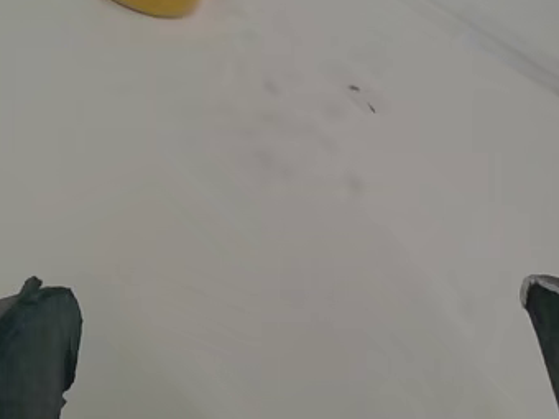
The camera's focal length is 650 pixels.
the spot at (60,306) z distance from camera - 9.2 centimeters.
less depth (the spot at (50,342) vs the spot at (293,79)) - The spot at (50,342).
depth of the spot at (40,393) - 8.1 centimeters.
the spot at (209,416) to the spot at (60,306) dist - 5.6 centimeters.
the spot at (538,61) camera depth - 36.5 centimeters.
